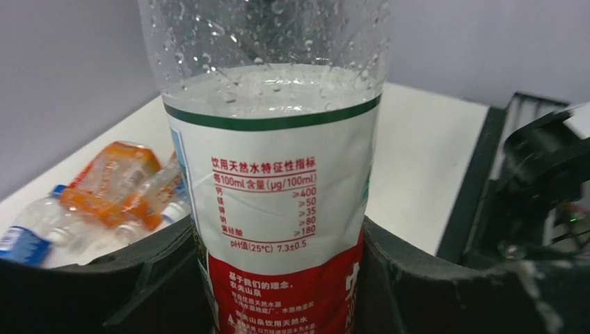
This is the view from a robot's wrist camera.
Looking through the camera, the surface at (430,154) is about 21.1 inches away.
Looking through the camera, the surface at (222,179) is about 2.6 inches away.
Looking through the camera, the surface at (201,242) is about 3.3 inches away.
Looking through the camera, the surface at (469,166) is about 20.1 inches away.
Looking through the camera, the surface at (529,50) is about 22.0 inches away.
